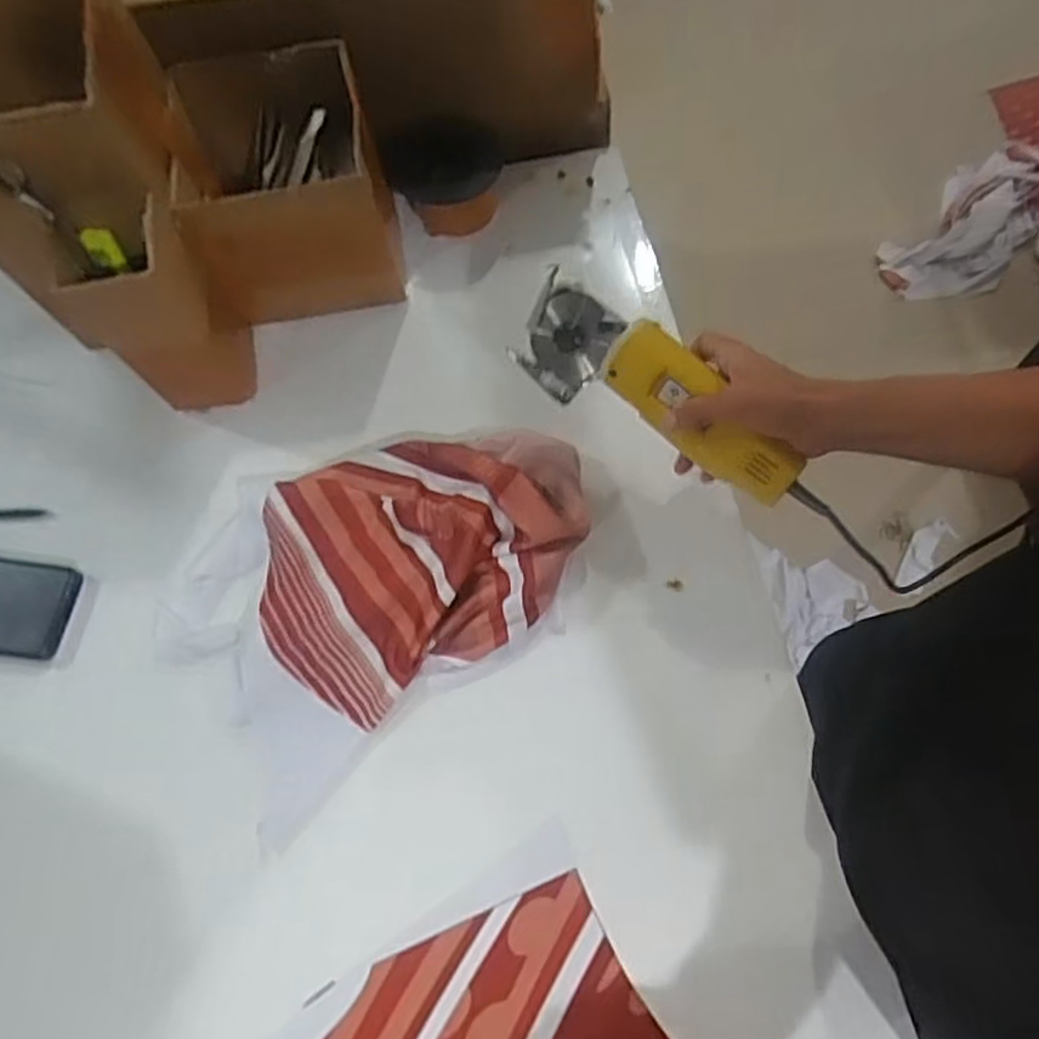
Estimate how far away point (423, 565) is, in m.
0.648
